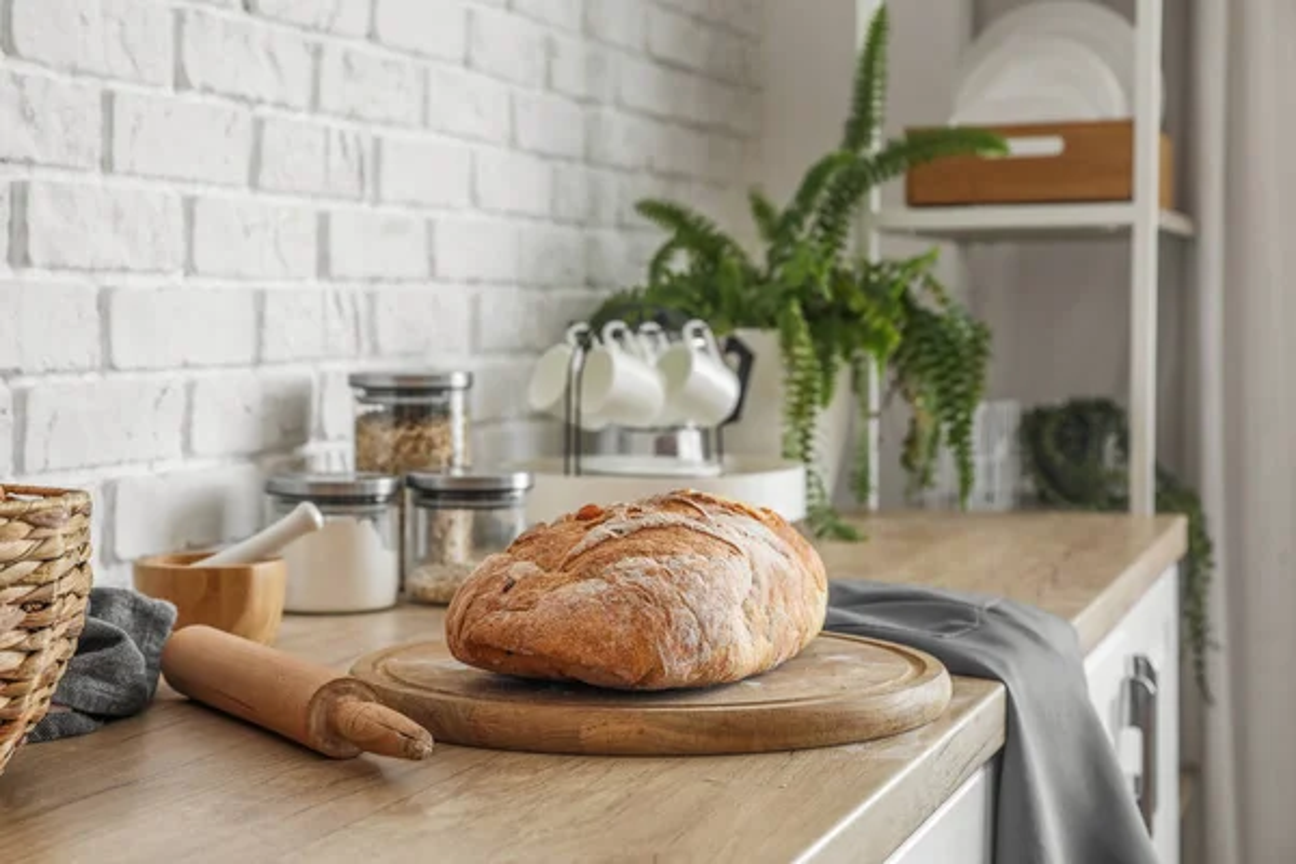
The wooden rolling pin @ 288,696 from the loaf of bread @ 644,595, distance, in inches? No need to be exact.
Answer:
9
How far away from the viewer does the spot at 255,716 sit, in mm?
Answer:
1660
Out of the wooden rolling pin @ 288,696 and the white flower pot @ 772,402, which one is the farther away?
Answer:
white flower pot
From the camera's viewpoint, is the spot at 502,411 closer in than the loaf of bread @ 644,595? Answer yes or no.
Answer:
No.
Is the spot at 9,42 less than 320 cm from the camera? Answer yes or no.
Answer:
Yes.
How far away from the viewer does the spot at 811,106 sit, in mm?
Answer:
2991
